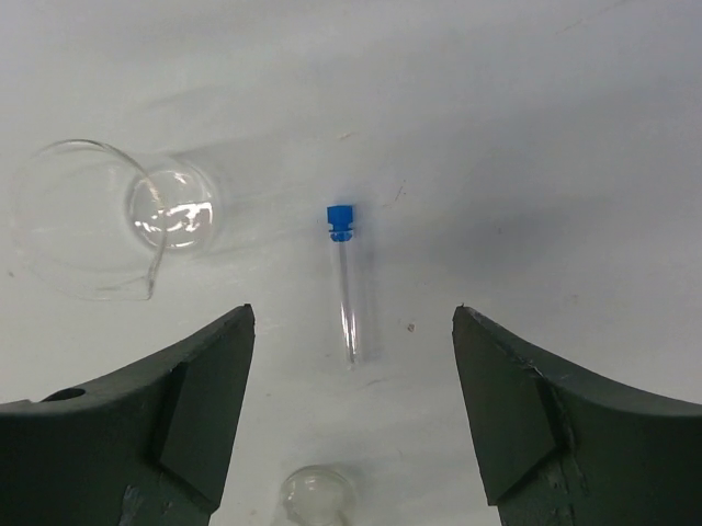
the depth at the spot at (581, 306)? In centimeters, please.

22.6 centimeters

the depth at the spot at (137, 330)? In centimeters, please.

23.7 centimeters

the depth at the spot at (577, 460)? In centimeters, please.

6.6 centimeters

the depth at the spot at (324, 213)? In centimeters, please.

22.3 centimeters

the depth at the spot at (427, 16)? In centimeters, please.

20.5 centimeters

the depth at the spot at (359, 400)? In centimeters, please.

24.0 centimeters

